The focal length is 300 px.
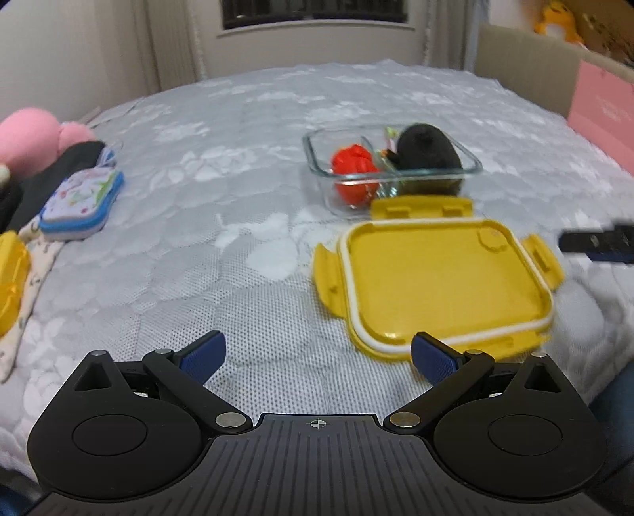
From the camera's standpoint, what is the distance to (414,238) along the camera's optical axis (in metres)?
0.26

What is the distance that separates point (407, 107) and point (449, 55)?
178.8 cm

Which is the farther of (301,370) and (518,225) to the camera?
(518,225)

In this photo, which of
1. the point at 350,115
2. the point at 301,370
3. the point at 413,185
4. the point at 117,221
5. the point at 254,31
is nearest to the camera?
the point at 301,370

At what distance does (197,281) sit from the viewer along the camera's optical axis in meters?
0.24

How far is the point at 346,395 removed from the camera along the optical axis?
0.561 feet

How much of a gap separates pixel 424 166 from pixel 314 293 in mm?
174

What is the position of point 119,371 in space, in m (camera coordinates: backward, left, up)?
(-0.071, 0.061, -0.034)

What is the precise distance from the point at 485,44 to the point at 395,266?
1602mm

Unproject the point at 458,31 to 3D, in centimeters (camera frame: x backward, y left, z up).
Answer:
(-153.2, -105.8, 171.8)

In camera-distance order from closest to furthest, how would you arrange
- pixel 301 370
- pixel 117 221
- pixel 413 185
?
pixel 301 370 < pixel 413 185 < pixel 117 221

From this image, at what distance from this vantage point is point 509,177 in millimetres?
368

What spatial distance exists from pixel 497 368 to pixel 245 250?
9.08 inches

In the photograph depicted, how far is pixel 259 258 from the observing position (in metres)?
0.26

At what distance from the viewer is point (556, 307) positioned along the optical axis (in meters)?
0.20

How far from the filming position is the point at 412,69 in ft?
3.41

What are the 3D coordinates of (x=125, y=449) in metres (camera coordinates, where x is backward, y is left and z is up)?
(-0.043, 0.040, -0.039)

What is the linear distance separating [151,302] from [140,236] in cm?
11.3

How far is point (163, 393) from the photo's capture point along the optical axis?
0.242 ft

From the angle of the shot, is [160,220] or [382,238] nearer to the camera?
[382,238]

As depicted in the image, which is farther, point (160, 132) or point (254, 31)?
point (254, 31)

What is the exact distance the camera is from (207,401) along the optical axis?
0.221 feet

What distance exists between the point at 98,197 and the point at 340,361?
37.8 centimetres
